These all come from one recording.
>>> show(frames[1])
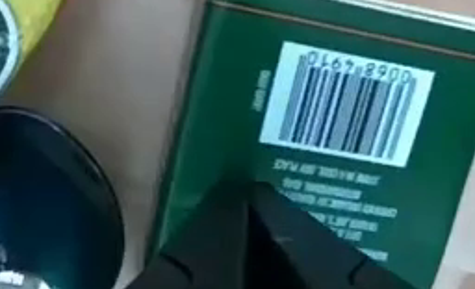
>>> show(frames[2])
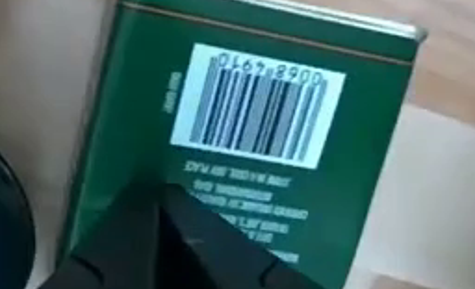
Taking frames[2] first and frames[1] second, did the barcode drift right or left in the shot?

Right.

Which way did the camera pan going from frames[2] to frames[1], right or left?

Left.

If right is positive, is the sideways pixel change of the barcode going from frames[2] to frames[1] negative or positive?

Positive.

